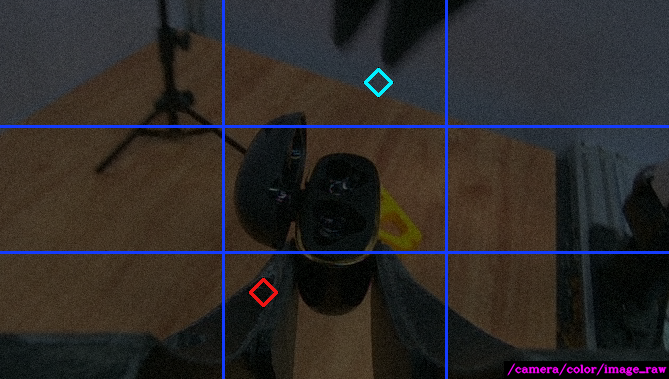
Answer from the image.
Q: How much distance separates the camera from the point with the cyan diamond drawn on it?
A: Approximately 83.2 cm.
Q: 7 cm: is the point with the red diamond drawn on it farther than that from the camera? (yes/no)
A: yes
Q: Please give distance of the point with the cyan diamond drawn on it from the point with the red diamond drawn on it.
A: Close to 77.0 cm.
